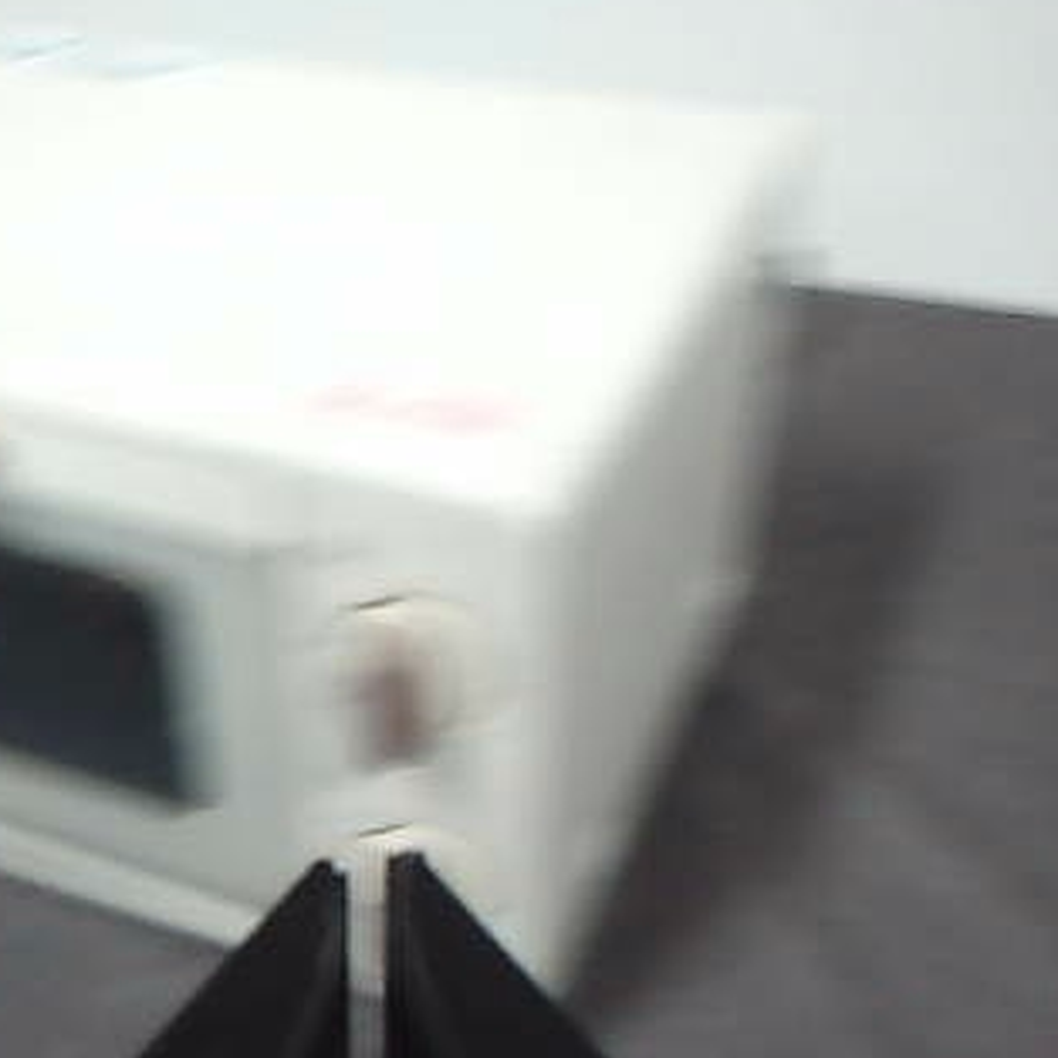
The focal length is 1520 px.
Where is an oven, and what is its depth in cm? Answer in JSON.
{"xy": [96, 481], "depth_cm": 36.3}
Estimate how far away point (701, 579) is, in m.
0.491
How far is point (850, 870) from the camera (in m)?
0.486
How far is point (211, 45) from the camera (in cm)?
80.7
